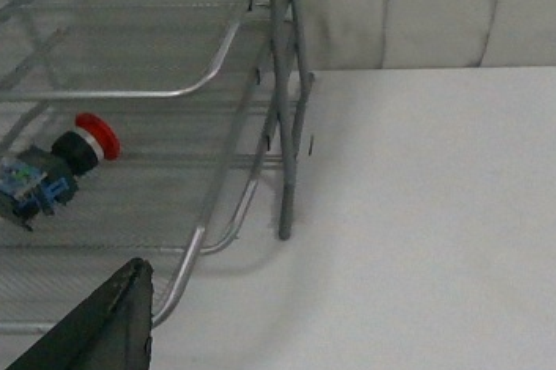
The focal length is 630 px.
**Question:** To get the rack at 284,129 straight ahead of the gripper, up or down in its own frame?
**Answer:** The gripper should go down.

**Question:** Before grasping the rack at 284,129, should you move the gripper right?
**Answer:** No

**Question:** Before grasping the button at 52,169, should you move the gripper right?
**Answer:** No

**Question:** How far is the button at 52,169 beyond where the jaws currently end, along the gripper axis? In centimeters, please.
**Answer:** Around 24.1cm forward.

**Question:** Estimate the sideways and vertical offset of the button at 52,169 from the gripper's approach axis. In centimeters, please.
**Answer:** The gripper should go 18.0cm left and 14.8cm down.

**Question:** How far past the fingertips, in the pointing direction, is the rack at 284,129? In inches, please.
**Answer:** Approx. 13.9in.

